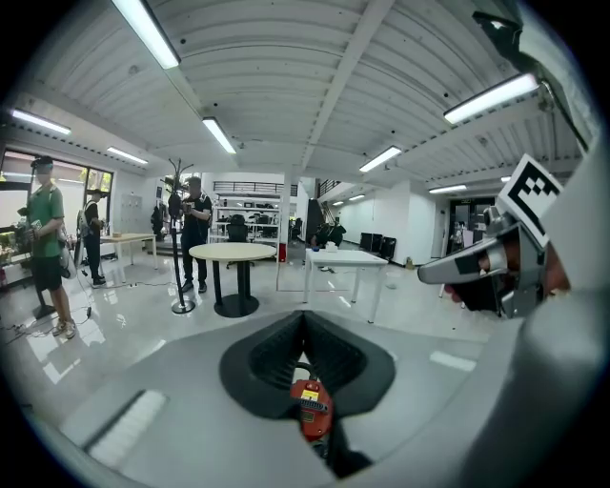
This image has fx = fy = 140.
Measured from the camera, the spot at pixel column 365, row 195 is 544.0 centimetres away.
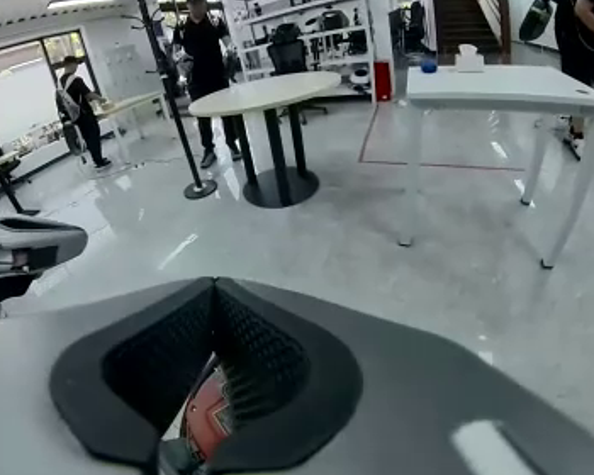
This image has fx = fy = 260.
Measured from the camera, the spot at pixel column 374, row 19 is 247.5 centimetres away.
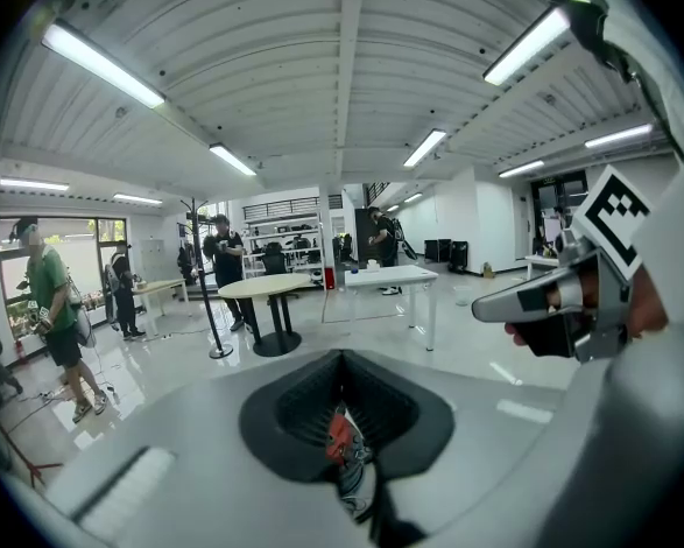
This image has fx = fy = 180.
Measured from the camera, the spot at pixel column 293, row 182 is 363.7 centimetres away.
